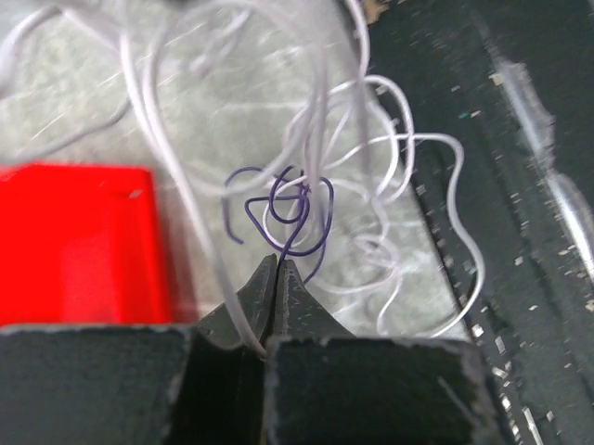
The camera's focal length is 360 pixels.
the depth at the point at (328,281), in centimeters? 20.8
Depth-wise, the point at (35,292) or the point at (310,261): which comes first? point at (310,261)
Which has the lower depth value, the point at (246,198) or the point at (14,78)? point at (246,198)
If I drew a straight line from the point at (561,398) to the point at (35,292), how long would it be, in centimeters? 32.0
